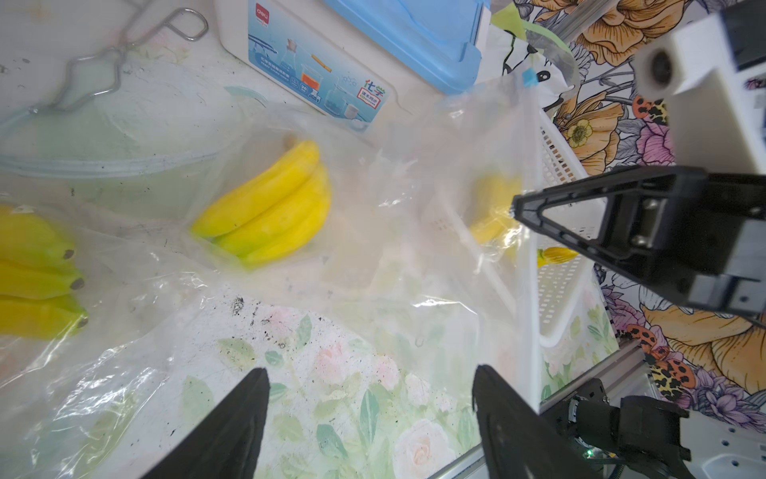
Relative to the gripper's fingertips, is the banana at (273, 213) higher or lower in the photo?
Higher
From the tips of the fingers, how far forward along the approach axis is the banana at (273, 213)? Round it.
0.20 m
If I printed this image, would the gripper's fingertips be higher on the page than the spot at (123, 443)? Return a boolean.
True
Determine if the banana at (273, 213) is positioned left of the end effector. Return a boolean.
True
